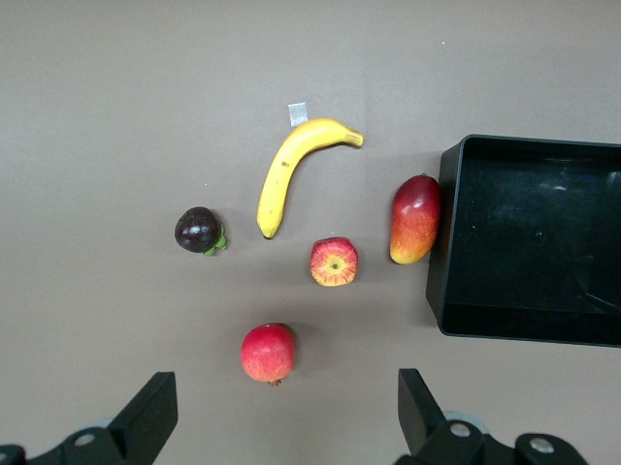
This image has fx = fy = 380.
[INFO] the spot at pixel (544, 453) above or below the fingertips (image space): below
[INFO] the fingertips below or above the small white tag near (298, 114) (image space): below
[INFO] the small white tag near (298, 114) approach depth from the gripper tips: 37.2 cm
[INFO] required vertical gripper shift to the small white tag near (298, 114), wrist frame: up by 19.9 cm
